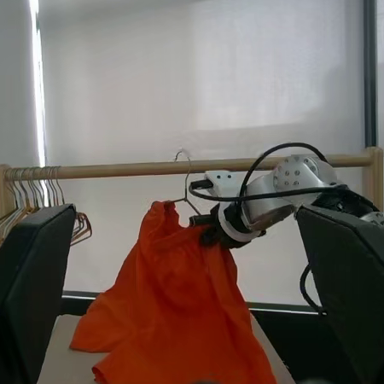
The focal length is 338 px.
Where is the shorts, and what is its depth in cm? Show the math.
Pixel: (176, 317)
Edges: (115, 280), (276, 380)
Span in the image = sqrt((276 - 115)^2 + (380 - 280)^2) = 190 px
Physical span ≈ 31.7 cm
Distance from the camera = focal length * physical span / span in the image = 338 * 31.7 / 190 = 56.4 cm
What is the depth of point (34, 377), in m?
0.07
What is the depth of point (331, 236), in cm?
8.7
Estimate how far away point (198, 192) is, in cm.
52.7
